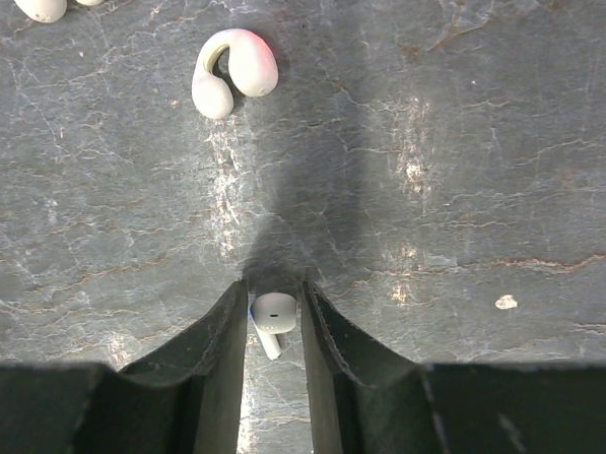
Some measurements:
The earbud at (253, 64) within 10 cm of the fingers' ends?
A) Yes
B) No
A)
